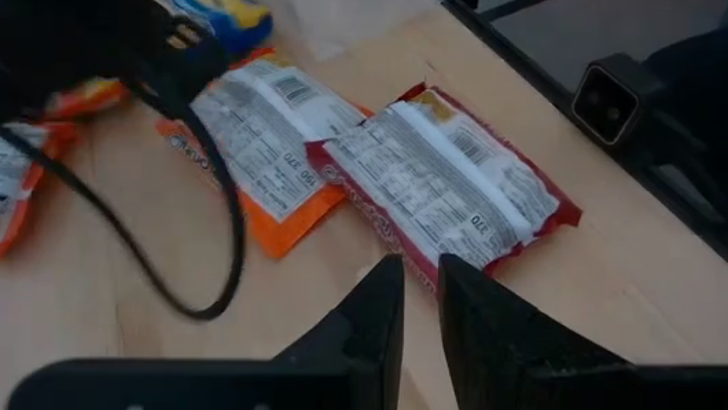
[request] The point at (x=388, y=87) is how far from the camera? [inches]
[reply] I'd say 14.4 inches.
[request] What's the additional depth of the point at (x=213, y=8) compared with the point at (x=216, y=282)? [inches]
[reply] Something like 4.8 inches.
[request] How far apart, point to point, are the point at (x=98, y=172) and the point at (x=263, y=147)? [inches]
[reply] Somewhere around 5.4 inches.
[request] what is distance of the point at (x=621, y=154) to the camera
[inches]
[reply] Around 11.6 inches.
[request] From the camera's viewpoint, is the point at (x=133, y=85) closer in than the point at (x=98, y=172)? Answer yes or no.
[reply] Yes
